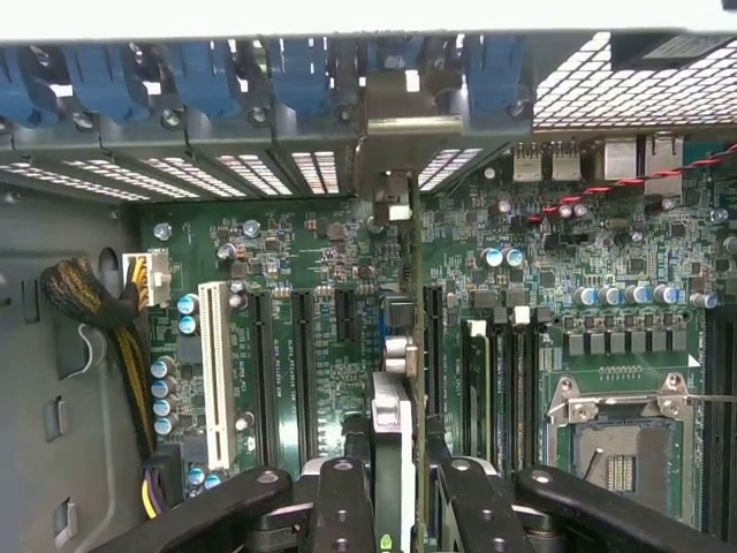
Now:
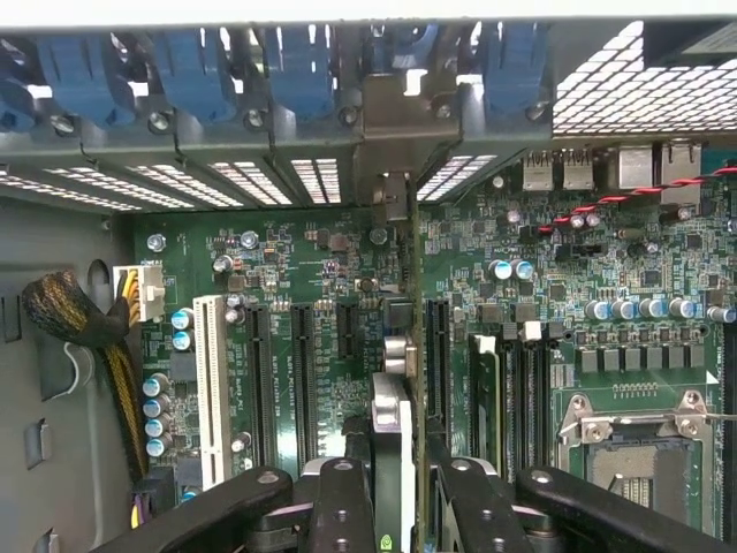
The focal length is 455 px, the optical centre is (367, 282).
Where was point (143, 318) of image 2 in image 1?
[151, 303]
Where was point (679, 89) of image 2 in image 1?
[656, 86]
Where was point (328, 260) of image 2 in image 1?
[327, 248]
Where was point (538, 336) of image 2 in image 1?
[527, 321]
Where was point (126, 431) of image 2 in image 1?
[135, 411]
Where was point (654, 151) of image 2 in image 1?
[638, 144]
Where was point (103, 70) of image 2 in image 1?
[122, 72]
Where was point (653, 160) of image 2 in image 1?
[637, 152]
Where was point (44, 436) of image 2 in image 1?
[61, 412]
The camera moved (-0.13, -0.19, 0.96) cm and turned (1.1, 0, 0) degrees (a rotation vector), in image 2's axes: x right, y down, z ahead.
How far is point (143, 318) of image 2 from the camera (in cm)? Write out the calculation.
Match in image 1: (151, 303)
Lens distortion: small
Corrected for the turn = (151, 303) rotated by (-1.1, 0, 0) degrees = (151, 312)
Parallax in x = 151 − 143 = 8 px, too small to triangulate
Depth by eye ≈ 18.2 cm
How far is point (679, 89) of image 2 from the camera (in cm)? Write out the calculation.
Match in image 1: (656, 86)
Lens distortion: small
Corrected for the turn = (656, 86) rotated by (-1.1, 0, 0) degrees = (654, 96)
Parallax in x = 654 − 679 = -25 px
Pixels from centre = 654 − 367 = 287 px
Depth = (focal length × move right − pixels from centre × move ahead) / parallax = (455 × (-0.13) − 287 × 0.96) / (-25) = (-59.15 − 275.52) / (-25) = -334.67 / (-25) = 13.4 cm
